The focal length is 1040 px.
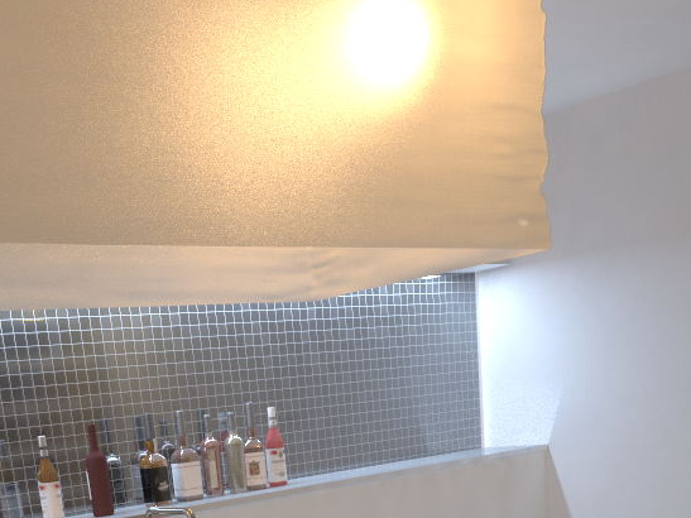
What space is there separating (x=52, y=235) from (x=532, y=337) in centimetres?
224

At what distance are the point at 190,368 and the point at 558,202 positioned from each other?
111 cm

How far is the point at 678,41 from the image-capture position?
2.61 meters

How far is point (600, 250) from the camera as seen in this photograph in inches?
116

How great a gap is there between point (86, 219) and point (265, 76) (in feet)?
0.84

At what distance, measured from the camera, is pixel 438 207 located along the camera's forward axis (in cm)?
133

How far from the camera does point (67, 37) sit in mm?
1020

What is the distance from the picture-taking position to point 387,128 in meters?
1.28

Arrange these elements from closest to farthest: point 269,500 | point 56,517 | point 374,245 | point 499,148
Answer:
point 374,245, point 499,148, point 56,517, point 269,500

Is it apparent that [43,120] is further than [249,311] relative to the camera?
No

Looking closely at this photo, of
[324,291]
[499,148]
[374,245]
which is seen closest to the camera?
[374,245]

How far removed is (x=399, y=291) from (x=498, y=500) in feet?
1.98

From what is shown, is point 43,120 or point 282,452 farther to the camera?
point 282,452

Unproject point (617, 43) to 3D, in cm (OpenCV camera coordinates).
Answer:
(54, -39, 256)

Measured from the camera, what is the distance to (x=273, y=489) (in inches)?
92.8

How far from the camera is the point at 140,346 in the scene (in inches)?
93.7

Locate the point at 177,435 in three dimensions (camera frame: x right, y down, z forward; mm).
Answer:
(-358, 346, 2308)

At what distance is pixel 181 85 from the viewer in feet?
3.60

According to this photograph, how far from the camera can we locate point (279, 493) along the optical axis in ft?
7.57

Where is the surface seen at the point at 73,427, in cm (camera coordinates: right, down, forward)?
(-56, 32, 222)

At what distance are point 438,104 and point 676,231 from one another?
1611 millimetres

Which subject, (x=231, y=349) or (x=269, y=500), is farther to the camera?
(x=231, y=349)

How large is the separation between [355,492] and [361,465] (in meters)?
0.32
